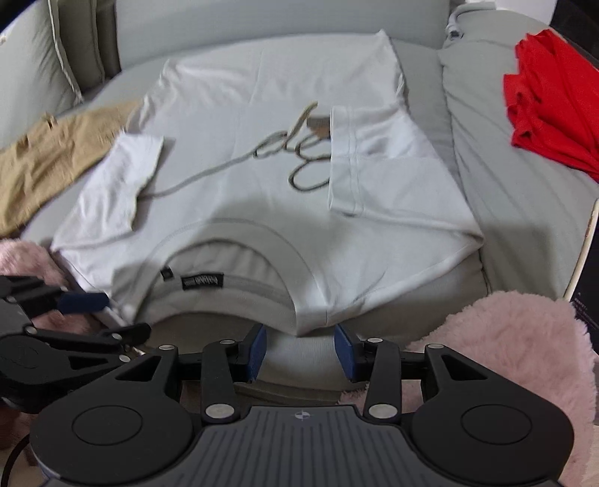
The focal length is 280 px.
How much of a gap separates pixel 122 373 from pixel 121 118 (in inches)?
18.80

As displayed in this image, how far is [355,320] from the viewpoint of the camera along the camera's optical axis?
18.5 cm

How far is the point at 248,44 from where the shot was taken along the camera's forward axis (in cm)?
44.0

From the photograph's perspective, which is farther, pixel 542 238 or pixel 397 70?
pixel 397 70

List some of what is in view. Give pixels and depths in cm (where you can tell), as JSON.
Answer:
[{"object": "tan garment", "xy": [49, 160]}, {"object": "white T-shirt", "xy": [261, 195], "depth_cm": 23.0}, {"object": "red garment", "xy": [550, 112]}]

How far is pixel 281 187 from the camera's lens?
0.764 feet

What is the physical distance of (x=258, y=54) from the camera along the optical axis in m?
0.407

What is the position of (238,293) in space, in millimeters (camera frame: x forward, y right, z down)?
(192, -45, 21)

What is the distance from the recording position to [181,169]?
0.264 m

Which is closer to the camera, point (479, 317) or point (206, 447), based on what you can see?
point (206, 447)

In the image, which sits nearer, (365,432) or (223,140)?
(365,432)

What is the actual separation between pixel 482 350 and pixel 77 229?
0.378 metres

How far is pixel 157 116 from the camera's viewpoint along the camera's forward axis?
34.7cm

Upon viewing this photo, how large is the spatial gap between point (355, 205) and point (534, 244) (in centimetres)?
17.5

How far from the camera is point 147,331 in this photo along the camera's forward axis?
7.39 inches

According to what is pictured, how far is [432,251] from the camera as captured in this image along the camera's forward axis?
19.7 centimetres

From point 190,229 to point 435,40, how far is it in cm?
58.8

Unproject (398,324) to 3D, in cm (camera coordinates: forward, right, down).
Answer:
(18.6, 6.8, 4.3)
